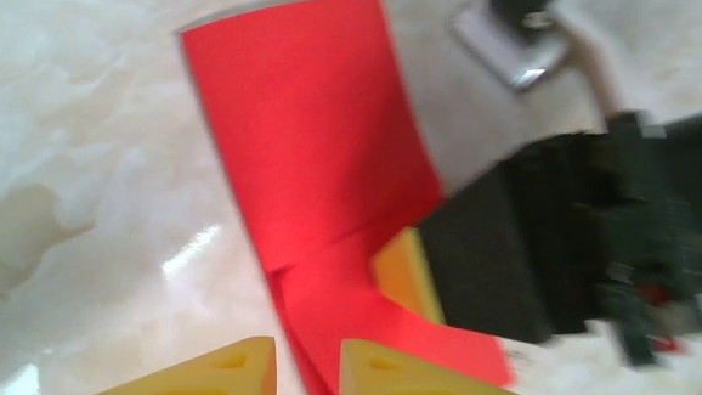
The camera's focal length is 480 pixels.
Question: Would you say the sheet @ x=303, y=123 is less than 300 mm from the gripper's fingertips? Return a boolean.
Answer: true

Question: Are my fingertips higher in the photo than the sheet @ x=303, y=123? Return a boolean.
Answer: false

